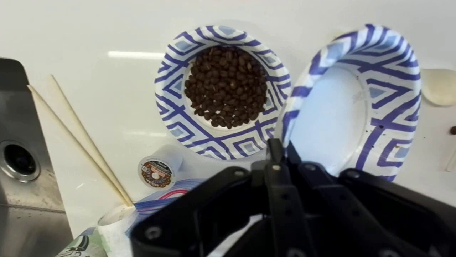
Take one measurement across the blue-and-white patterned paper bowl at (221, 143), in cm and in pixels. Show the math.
Actual size ~ 14.5 cm
Edge pixels: (196, 152), (242, 31)
Apparent size = sqrt((242 - 196)**2 + (152 - 31)**2) = 129 px
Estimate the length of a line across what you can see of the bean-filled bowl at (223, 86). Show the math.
Actual size ~ 14.5 cm
Edge pixels: (197, 152), (242, 31)
Apparent size = sqrt((242 - 197)**2 + (152 - 31)**2) = 129 px
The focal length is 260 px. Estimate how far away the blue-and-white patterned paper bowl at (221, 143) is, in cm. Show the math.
Distance = focal length * actual size / apparent size = 260 * 14.5 / 129 = 29.2 cm
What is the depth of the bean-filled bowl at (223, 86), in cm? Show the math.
Distance = focal length * actual size / apparent size = 260 * 14.5 / 129 = 29.2 cm
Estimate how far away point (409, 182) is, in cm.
32.0
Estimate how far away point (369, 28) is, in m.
0.14
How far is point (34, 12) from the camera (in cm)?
31.6
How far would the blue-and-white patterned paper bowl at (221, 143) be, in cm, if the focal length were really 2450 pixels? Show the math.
Distance = focal length * actual size / apparent size = 2450 * 14.5 / 129 = 275.4 cm
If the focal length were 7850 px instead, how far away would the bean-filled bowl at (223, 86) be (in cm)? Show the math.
Distance = focal length * actual size / apparent size = 7850 * 14.5 / 129 = 882.4 cm
